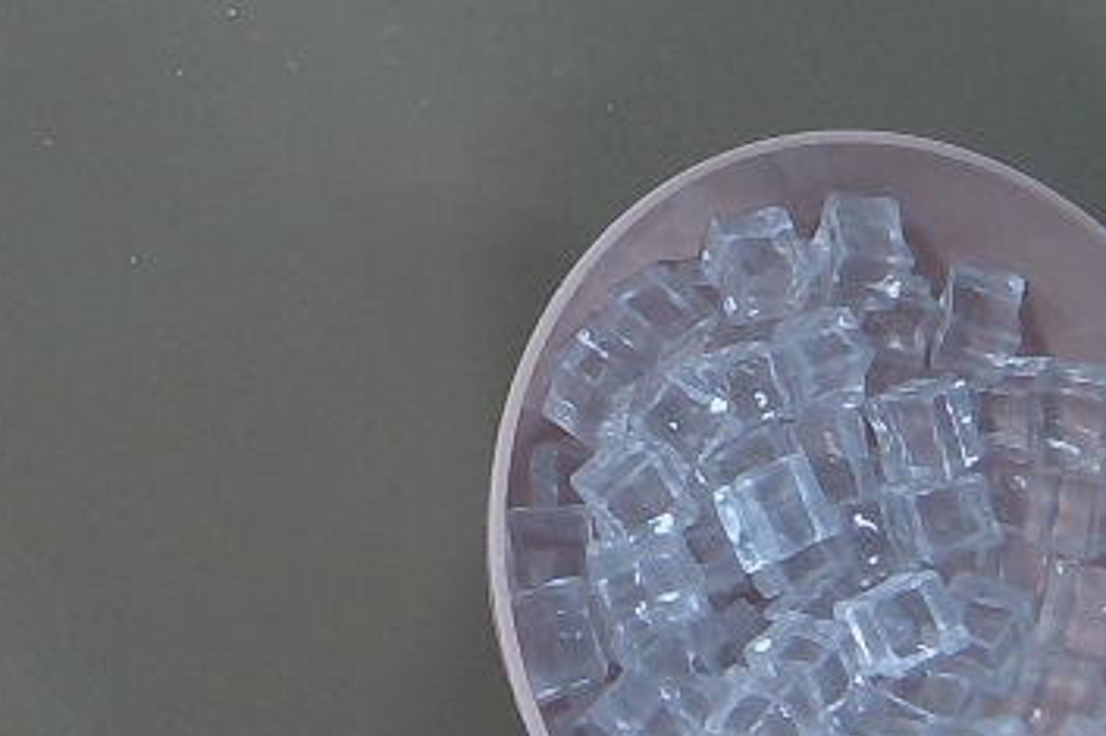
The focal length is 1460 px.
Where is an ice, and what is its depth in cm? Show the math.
Pixel: (556, 615)
Edges: (546, 588), (572, 691)
Size in the image = √((572 − 546)² + (691 − 588)²) = 106 px
Actual size ≈ 2.4 cm
Depth = focal length × actual size ÷ size in the image = 1460 × 2.4 ÷ 106 = 33.1 cm
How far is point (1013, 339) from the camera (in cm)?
39.6
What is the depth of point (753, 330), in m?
0.387
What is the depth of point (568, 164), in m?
0.451
